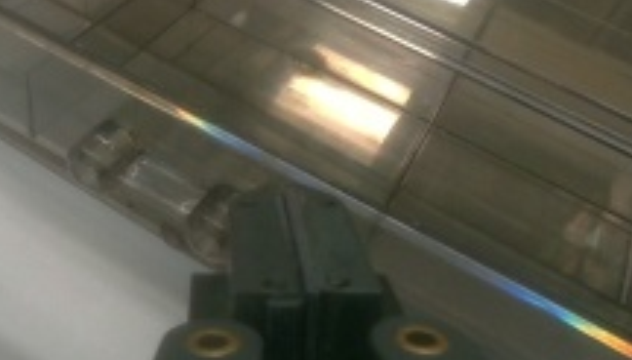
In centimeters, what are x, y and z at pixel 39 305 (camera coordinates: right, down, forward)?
(-8.3, 3.8, 18.1)

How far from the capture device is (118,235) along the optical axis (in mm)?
204

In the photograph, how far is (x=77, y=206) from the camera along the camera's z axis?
0.679 ft

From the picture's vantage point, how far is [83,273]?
192mm

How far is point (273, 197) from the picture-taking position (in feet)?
0.328

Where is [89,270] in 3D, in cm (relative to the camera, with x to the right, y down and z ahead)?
(-7.2, 2.9, 19.3)

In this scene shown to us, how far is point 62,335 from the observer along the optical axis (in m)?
0.177

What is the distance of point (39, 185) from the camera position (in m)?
0.208

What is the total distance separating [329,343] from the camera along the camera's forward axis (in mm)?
78

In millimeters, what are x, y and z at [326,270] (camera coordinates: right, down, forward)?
(1, 11, 81)

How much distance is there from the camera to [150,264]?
201mm

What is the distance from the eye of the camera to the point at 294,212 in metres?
0.094
